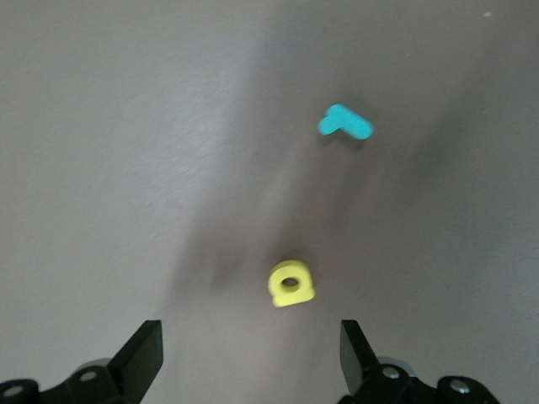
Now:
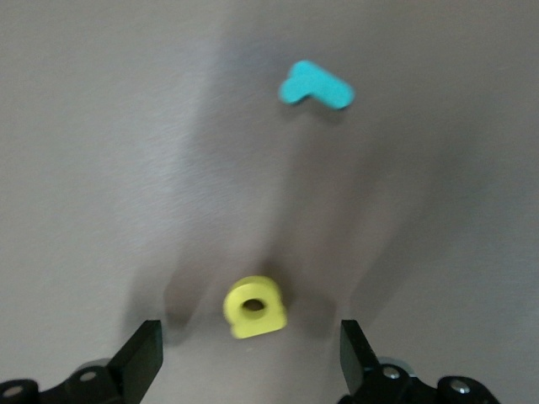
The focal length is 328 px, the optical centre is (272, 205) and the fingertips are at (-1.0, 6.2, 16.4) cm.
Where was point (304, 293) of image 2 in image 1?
[329, 274]
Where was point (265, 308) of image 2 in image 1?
[299, 284]
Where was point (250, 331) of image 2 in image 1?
[287, 301]
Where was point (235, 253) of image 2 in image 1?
[272, 238]
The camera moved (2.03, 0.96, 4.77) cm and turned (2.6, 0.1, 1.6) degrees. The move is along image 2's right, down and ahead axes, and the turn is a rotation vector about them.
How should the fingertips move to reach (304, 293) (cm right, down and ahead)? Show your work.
In image 1: (329, 274)
Lens distortion: small
Corrected for the turn = (329, 274) rotated by (-2.6, -0.1, -1.6) degrees = (331, 288)
Parallax in x = 331 - 304 = 27 px
Pixels from centre = 331 - 272 = 59 px
Depth = (focal length * move right - pixels from centre * move ahead) / parallax = (328 * 2.03 - 59 * 4.77) / 27 = (665.84 - 281.43) / 27 = 384.41 / 27 = 14.2 cm
Right of the camera = (x - centre x) * depth / focal length = (304 - 272) * 14.2 / 328 = 1.4 cm
Down from the camera = (y - centre y) * depth / focal length = (293 - 205) * 14.2 / 328 = 3.8 cm
From the fingertips = (right, down, depth) - fingertips = (1.4, 3.8, 14.2) - (-1.0, 6.2, 16.4) = (2.4, -2.4, -2.2) cm
Between the fingers? no
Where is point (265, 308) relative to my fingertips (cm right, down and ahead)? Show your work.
In image 1: (299, 284)
Lens distortion: small
Corrected for the turn = (299, 284) rotated by (-2.6, -0.1, -1.6) degrees = (301, 299)
Parallax in x = 301 - 265 = 36 px
Pixels from centre = 301 - 272 = 29 px
Depth = (focal length * move right - pixels from centre * move ahead) / parallax = (328 * 2.03 - 29 * 4.77) / 36 = (665.84 - 138.33) / 36 = 527.51 / 36 = 14.7 cm
Right of the camera = (x - centre x) * depth / focal length = (265 - 272) * 14.7 / 328 = -0.3 cm
Down from the camera = (y - centre y) * depth / focal length = (308 - 205) * 14.7 / 328 = 4.6 cm
From the fingertips = (right, down, depth) - fingertips = (-0.3, 4.6, 14.7) - (-1.0, 6.2, 16.4) = (0.7, -1.6, -1.7) cm
Between the fingers? maybe
